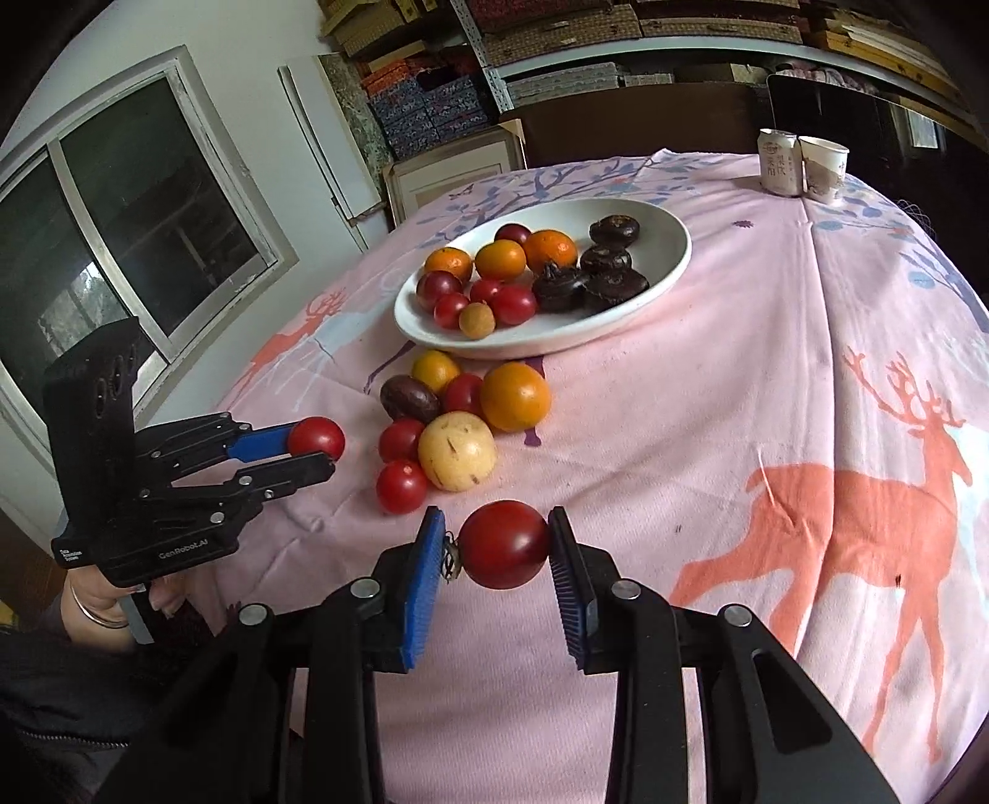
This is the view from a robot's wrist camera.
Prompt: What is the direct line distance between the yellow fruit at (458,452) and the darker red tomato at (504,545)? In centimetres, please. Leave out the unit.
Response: 8.1

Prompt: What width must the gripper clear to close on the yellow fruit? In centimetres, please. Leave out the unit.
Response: 4.0

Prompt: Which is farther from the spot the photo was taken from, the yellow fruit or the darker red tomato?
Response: yellow fruit

